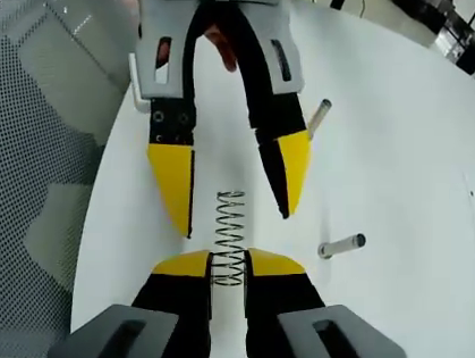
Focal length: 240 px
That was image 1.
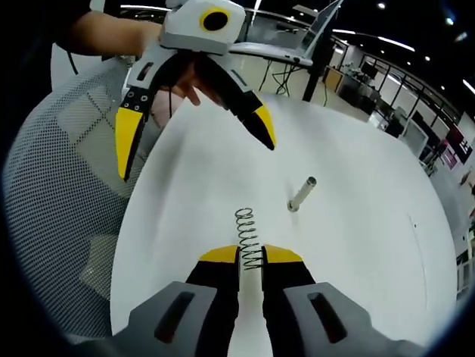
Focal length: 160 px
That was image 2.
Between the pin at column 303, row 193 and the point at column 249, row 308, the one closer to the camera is the point at column 249, row 308.
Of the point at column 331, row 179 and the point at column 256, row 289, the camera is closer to the point at column 256, row 289.
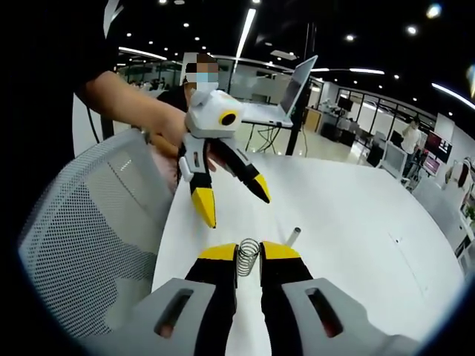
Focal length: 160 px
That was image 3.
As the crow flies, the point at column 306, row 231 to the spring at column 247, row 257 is 22.6cm.
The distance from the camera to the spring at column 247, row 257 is 11.6cm.
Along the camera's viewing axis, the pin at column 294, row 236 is 22.8cm out.
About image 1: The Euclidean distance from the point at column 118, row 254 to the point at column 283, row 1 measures 22.8cm.
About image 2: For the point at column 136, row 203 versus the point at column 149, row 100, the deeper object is the point at column 136, row 203.
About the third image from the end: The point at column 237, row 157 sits 24.3cm from the camera.
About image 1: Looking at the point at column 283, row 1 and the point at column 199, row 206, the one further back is the point at column 199, row 206.
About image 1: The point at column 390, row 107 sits 32.5cm from the camera.
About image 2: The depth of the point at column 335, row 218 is 20.0cm.
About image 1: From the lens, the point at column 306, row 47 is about 35.1cm away.
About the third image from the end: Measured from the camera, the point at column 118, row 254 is 18.5cm away.
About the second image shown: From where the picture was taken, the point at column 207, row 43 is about 11.3cm away.
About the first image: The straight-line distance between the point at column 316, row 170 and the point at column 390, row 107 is 20.8cm.
